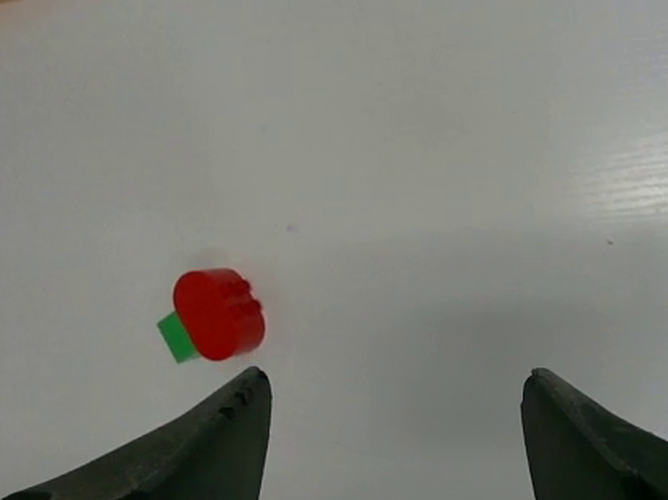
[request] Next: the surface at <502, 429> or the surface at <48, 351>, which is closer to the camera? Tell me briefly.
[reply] Looks like the surface at <502, 429>.
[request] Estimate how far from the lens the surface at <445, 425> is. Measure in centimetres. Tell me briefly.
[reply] It's roughly 37.8 cm from the lens.
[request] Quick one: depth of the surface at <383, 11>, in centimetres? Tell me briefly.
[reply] Around 38.5 cm.
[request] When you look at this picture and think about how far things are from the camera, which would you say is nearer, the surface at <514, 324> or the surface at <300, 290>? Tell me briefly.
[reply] The surface at <514, 324> sits closer.
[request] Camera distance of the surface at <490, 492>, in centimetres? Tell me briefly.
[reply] 36.7 cm or so.
